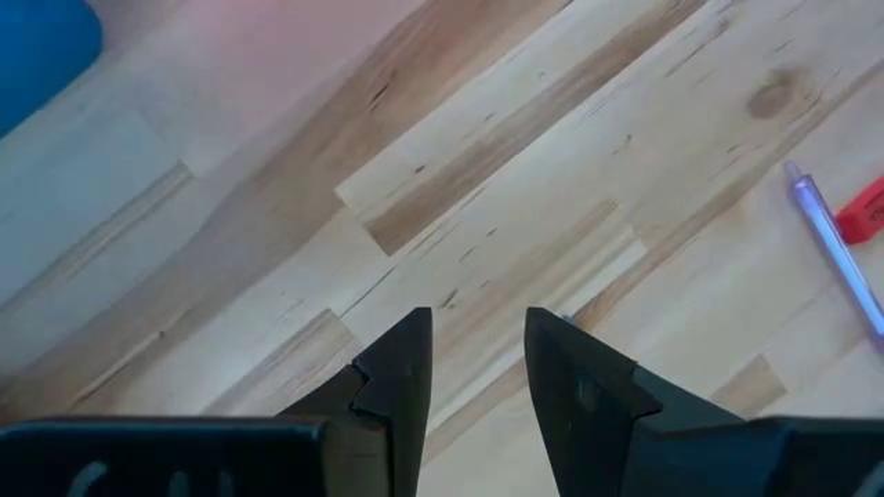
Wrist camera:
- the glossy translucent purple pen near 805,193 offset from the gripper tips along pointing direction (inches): 6.1
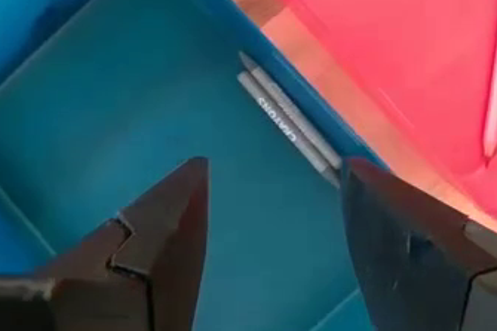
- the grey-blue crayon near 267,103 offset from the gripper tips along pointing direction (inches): 6.6
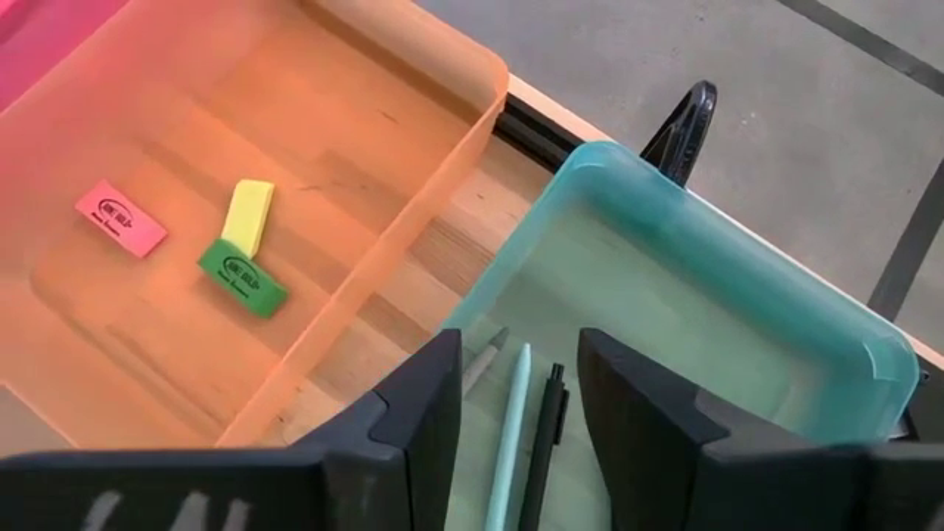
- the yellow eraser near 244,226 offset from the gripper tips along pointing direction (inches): 6.7
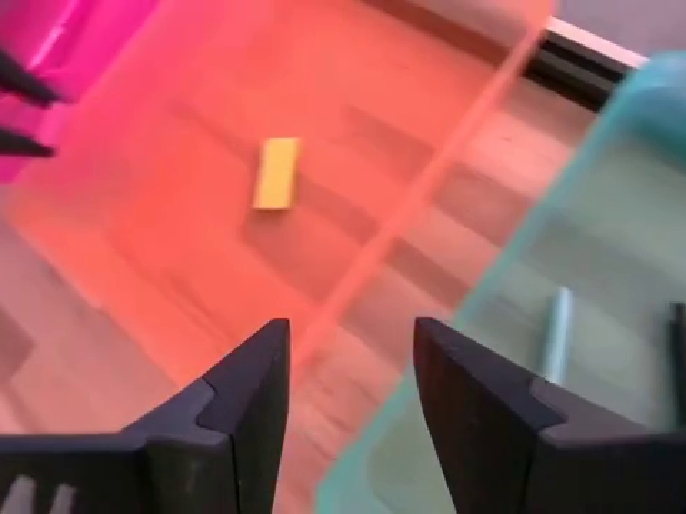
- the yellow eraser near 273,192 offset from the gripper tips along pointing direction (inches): 7.3
